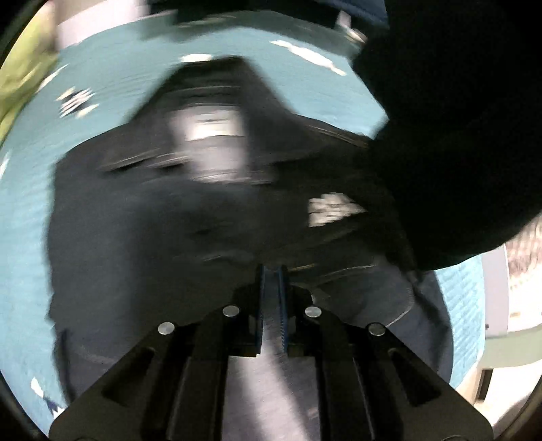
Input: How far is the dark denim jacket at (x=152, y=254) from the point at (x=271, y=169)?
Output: 15.3 centimeters
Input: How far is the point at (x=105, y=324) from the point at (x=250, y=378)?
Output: 15.9 centimeters
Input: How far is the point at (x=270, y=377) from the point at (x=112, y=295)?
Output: 18.0 centimeters
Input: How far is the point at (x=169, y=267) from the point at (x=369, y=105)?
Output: 44.7 centimeters
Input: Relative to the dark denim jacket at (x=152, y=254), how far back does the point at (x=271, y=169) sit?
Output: 4.9 centimeters
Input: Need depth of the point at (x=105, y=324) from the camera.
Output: 14.2 centimeters
